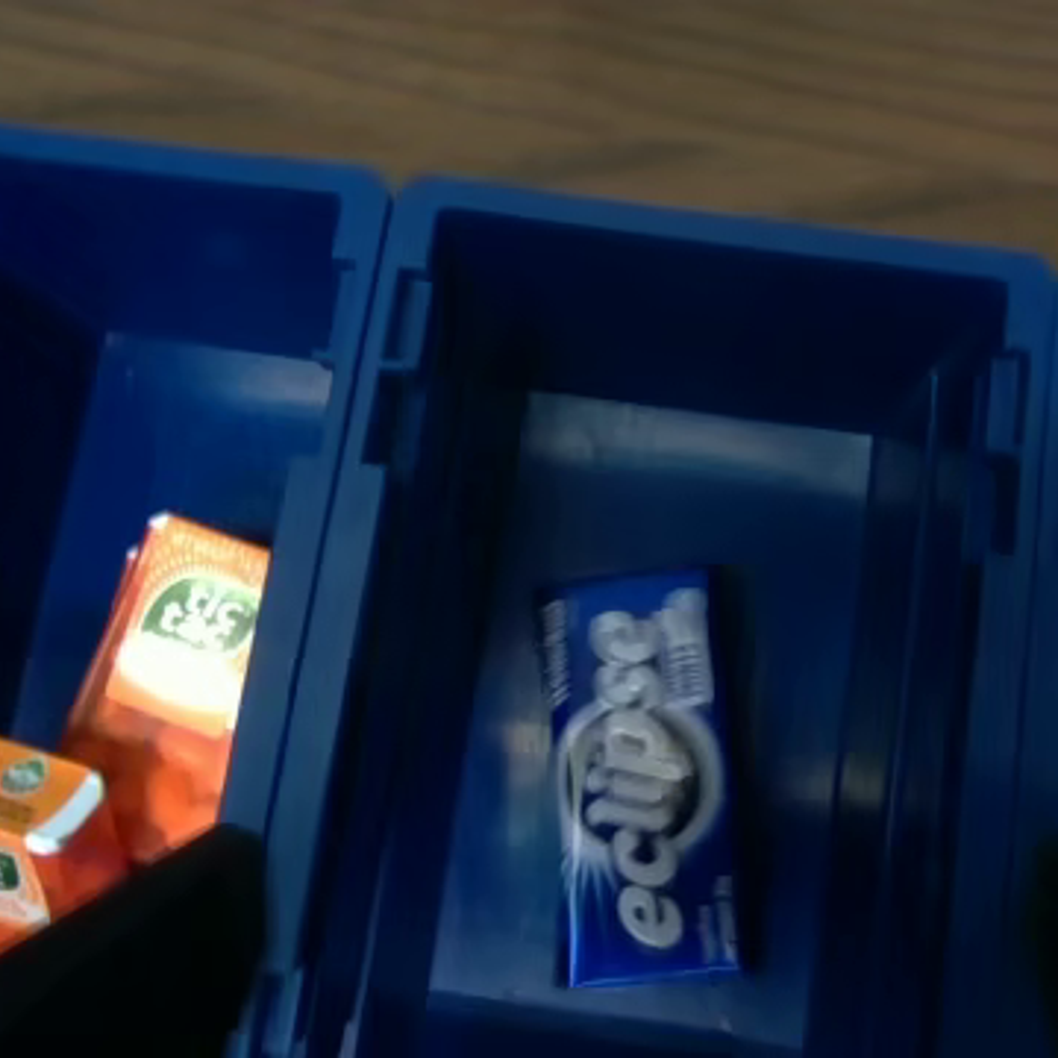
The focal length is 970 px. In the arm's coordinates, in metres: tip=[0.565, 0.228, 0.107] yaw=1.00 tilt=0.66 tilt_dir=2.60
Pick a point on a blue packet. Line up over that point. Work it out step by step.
Blue packet: at (648, 771)
Where the gripper would land: (668, 771)
Error right in the picture: about -0.004 m
Error up in the picture: about 0.000 m
Picture right, in the arm's axes = (cos(yaw), sin(yaw)) = (cos(1.00), sin(1.00)) = (0.540, 0.841)
Picture up, in the arm's axes = (-sin(yaw), cos(yaw)) = (-0.841, 0.540)
Move = error right * picture right + error up * picture up = -0.004 * (0.540, 0.841) + 0.000 * (-0.841, 0.540) = (-0.002, -0.003) m
New position = tip + move = (0.565, 0.228) + (-0.002, -0.003) = (0.563, 0.225) m
Length of the move = sqrt((-0.002)^2 + (-0.003)^2) = 0.004 m
Lined up to begin with (within 0.02 m)? 0.004 < 0.02, so yes
